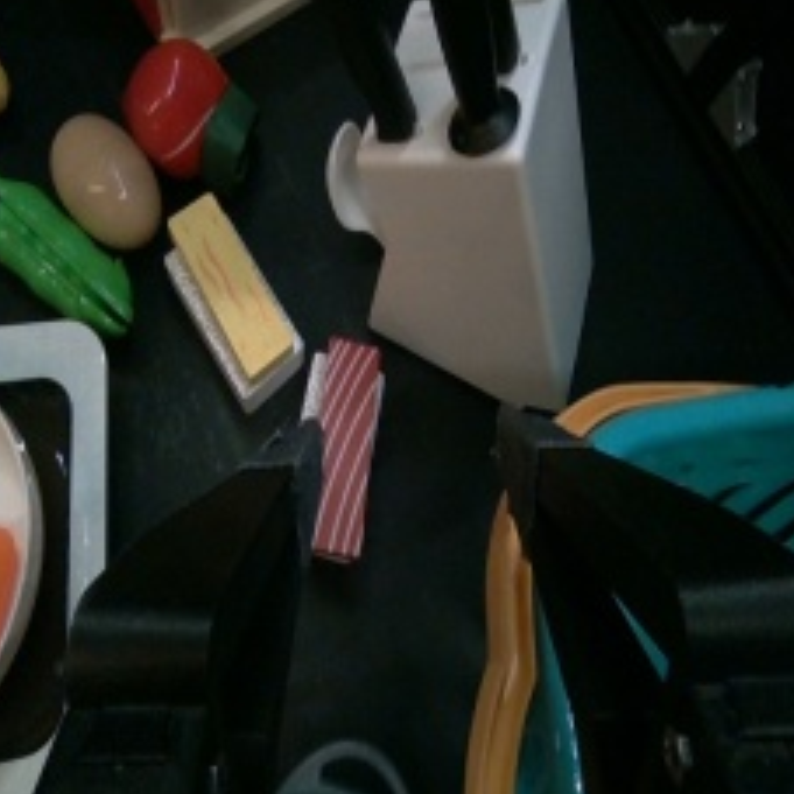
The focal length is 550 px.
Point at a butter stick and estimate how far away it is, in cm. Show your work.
Position in the image: (236, 295)
Opposite edges: (192, 324), (264, 281)
Span in the image = √((264 - 192)² + (324 - 281)²) = 84 px
Physical span ≈ 4.2 cm
Depth = focal length × physical span / span in the image = 550 × 4.2 / 84 = 27.5 cm
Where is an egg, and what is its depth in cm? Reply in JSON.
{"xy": [99, 176], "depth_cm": 27.7}
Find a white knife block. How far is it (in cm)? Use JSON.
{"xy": [484, 190], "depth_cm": 19.5}
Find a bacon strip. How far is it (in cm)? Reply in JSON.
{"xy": [351, 449], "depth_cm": 25.5}
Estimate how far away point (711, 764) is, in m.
0.065
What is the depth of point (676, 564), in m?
0.075
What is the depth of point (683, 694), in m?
0.071
